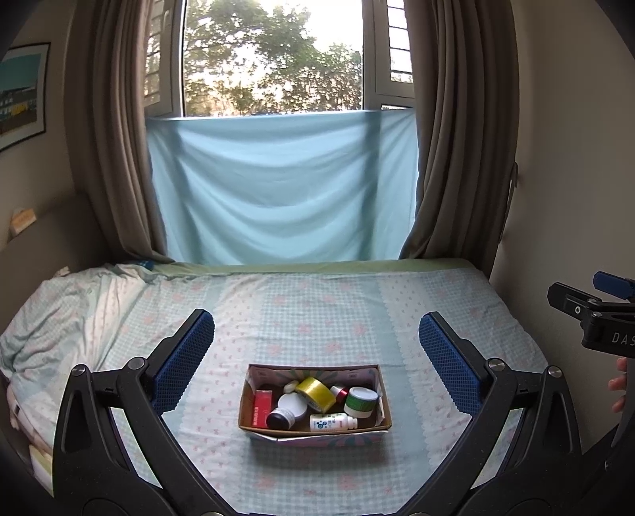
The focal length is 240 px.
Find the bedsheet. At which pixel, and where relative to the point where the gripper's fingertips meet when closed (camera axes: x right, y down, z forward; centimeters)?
(317, 317), offset (-0.4, 20.9, 64.7)

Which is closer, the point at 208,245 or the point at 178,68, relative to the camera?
the point at 178,68

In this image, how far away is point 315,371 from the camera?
0.522m

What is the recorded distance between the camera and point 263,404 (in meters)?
0.479

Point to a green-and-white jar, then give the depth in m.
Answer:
(360, 401), 0.455 m

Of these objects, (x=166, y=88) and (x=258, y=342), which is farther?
(x=166, y=88)

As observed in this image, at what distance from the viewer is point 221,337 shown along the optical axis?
2.274ft

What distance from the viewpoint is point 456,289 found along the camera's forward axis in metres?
0.845

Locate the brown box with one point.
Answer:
(313, 430)

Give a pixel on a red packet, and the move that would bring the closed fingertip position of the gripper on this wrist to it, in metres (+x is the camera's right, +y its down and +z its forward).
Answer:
(261, 407), offset (-0.134, 0.351, 0.341)

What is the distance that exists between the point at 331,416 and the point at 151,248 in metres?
1.133

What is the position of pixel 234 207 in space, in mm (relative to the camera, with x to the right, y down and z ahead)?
(-404, -172, 1124)

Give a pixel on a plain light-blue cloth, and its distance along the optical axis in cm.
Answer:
[277,186], 108.3 cm

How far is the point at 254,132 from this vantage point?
3.149ft

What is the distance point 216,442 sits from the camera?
400 mm

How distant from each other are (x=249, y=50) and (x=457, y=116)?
910mm

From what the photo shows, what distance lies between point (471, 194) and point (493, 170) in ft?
0.546

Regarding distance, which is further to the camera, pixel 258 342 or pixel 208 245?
pixel 208 245

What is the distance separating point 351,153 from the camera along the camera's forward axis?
3.348 feet

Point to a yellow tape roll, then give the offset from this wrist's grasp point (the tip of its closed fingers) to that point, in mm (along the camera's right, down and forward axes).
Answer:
[316,392], offset (-5, 296, 340)

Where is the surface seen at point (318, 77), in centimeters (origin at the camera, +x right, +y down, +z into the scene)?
(0.0, -71.6, 89.1)

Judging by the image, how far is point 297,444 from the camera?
405 mm

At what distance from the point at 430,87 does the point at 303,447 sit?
1191mm
